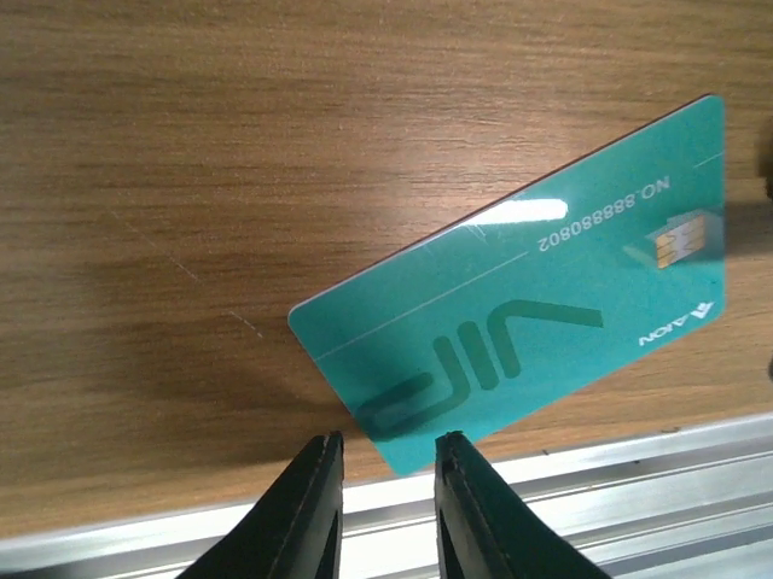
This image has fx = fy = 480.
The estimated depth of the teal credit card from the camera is 0.09m.
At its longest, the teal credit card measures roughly 0.09m.
